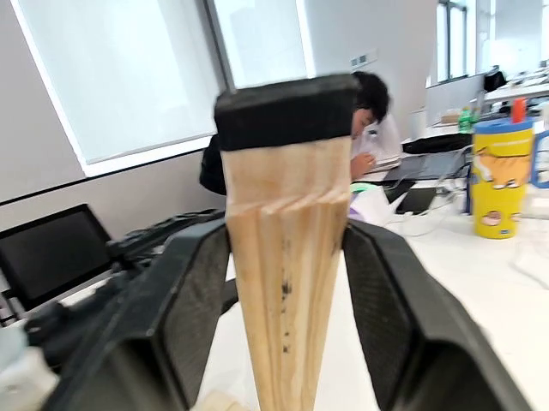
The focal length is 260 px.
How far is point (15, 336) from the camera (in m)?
0.17
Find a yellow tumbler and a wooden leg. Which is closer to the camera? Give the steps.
Yellow tumbler: pixel (502, 143), depth ≈ 42.7 cm
Wooden leg: pixel (288, 193), depth ≈ 8.6 cm
Comparison: 8.6 < 42.7
Closer: wooden leg
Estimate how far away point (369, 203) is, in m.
0.62
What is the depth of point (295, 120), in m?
0.08
